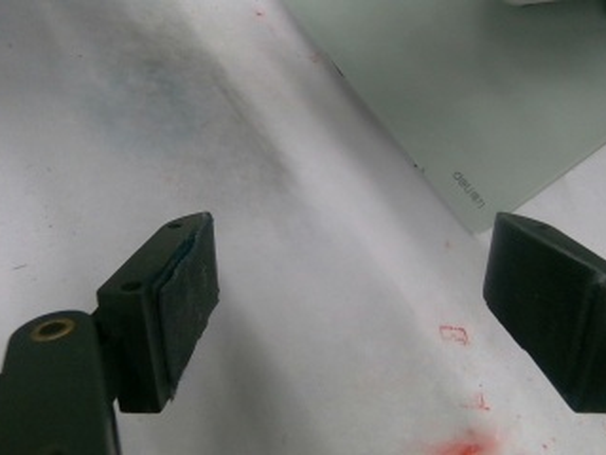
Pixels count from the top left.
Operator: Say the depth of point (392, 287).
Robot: 17.3 centimeters
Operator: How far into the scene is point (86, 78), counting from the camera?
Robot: 17.4 centimeters
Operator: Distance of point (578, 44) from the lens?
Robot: 17.0 centimeters
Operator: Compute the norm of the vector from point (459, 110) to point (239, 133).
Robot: 11.0 centimeters
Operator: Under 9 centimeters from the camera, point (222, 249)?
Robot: Nope
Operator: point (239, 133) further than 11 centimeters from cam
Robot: Yep
